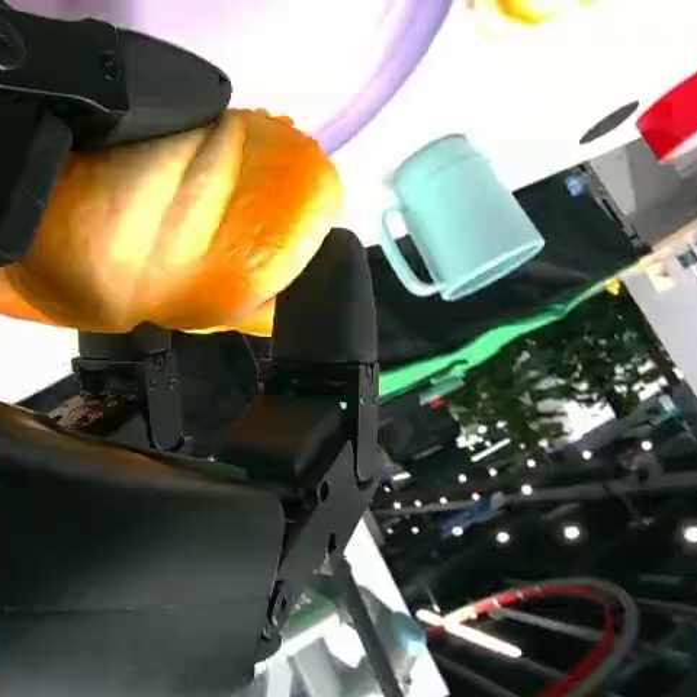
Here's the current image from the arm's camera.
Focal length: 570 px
Prompt: Jaw opening for the mug?
A. 2.1 centimetres B. 1.0 centimetres C. 9.2 centimetres D. 4.4 centimetres
Response: C

Prompt: How far off is the mug from whoever took this picture?
A. 38.1 centimetres B. 12.2 centimetres C. 6.9 centimetres D. 21.6 centimetres
Response: A

